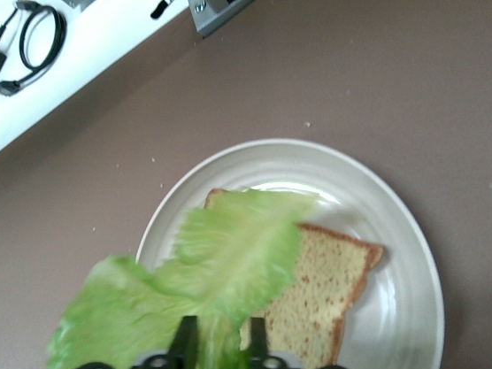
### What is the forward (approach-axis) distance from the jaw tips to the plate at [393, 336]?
1.9 centimeters

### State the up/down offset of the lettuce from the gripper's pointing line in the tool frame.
Up 3.5 centimeters

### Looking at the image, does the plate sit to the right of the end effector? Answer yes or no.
Yes

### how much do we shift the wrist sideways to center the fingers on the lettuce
Right 0.3 centimeters

